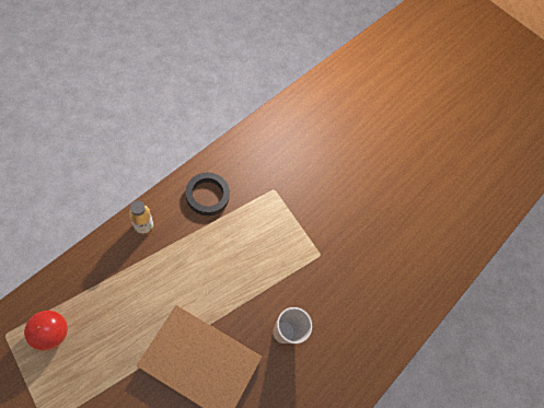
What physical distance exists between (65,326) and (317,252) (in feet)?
1.897

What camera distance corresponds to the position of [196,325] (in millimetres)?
845

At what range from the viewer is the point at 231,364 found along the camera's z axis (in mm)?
824

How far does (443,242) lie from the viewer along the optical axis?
106.3cm

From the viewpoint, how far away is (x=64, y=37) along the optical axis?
2245 millimetres

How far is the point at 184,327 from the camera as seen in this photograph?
83.9cm

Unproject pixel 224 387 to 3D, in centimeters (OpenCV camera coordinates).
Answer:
(-9.5, 37.2, 80.3)

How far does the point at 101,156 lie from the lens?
1982 millimetres

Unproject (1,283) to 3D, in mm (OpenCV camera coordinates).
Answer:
(-1146, 338, 1659)

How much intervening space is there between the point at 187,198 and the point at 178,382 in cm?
41.1

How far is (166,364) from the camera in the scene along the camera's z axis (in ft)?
2.633

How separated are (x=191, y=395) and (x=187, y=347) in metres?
0.093

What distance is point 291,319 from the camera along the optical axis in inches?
34.61

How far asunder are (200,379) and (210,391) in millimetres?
31

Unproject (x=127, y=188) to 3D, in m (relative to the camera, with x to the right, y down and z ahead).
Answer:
(-0.693, -0.074, 1.936)

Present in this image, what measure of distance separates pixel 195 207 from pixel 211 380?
0.388m

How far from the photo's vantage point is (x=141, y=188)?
76.69 inches
